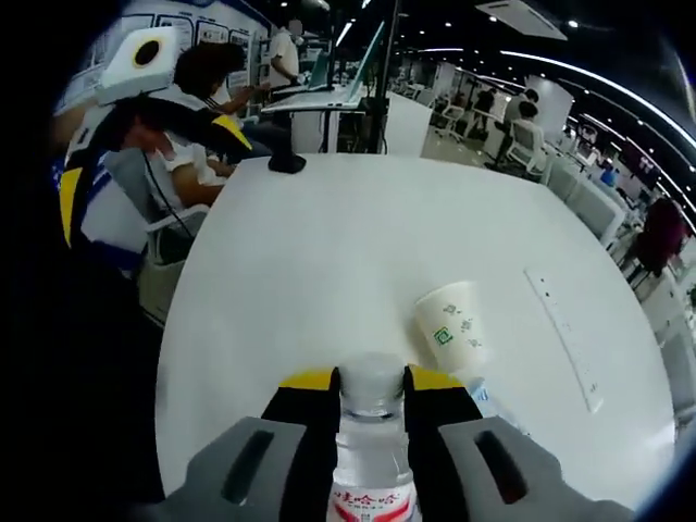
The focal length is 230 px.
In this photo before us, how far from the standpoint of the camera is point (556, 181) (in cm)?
71.3

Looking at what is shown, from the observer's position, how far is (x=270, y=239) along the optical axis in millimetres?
339

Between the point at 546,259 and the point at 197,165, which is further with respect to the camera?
the point at 197,165

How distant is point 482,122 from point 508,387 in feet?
15.807

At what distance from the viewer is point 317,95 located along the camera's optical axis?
2.086 feet

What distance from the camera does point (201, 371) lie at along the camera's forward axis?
19.0 centimetres

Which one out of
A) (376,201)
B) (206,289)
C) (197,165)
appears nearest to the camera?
(206,289)

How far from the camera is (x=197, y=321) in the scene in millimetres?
228

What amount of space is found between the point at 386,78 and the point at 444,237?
57.1cm

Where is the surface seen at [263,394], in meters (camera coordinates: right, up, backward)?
(-0.106, -0.132, -0.193)

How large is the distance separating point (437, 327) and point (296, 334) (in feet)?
0.509

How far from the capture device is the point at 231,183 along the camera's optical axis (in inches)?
17.49

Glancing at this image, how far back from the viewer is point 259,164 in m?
0.513

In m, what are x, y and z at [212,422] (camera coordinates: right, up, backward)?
(-0.161, -0.163, -0.157)

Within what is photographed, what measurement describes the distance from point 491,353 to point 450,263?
15.6 centimetres

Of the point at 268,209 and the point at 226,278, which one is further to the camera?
the point at 268,209

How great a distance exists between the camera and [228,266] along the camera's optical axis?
0.292 metres
